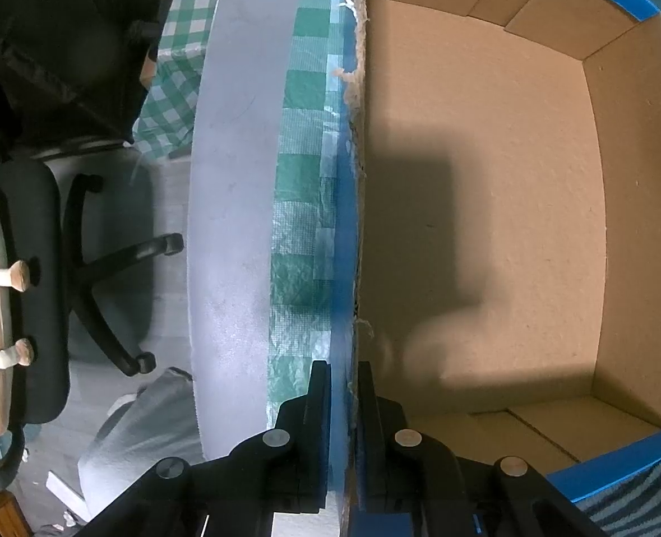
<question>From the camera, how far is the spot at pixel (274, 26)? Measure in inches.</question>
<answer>7.6 inches</answer>
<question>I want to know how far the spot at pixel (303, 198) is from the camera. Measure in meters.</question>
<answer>0.198 meters</answer>
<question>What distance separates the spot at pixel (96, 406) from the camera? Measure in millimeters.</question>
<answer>928 millimeters</answer>
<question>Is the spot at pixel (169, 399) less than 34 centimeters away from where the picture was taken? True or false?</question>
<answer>False</answer>
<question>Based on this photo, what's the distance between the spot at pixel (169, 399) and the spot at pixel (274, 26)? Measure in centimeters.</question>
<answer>78.9 centimeters</answer>
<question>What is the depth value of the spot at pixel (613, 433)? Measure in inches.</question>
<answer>5.9 inches</answer>
